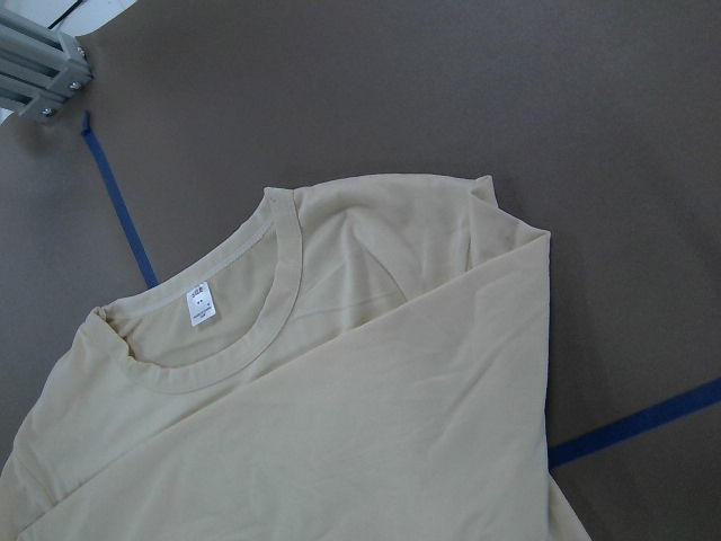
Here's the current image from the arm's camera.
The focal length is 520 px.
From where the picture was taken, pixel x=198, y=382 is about 0.358 metres away.
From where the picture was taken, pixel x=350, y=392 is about 0.311 metres away.
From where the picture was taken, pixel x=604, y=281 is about 0.265 metres away.
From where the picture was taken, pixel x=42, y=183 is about 0.422 metres away.
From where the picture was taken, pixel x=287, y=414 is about 0.328 metres away.
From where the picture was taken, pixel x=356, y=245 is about 0.315 metres away.
